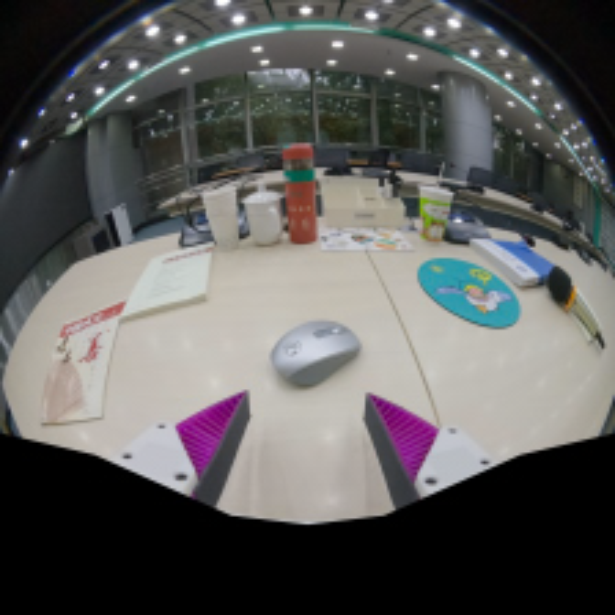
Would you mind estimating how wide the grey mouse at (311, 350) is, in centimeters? Somewhere near 6 centimeters.
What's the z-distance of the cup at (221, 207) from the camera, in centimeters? 46 centimeters, roughly.
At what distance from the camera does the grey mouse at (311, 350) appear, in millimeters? 236 millimeters from the camera.
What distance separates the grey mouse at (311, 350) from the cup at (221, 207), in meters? It comes to 0.39 meters.
